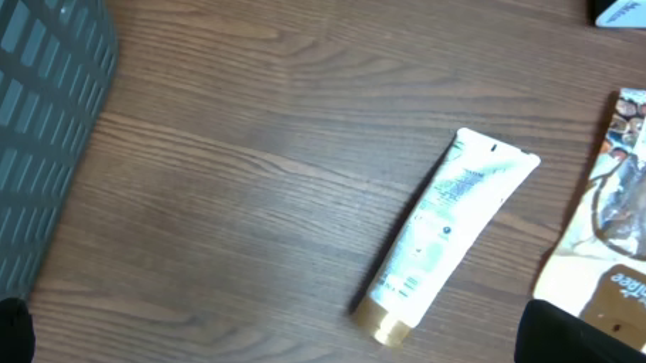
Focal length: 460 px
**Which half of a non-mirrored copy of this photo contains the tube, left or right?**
right

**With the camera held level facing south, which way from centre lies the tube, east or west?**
west

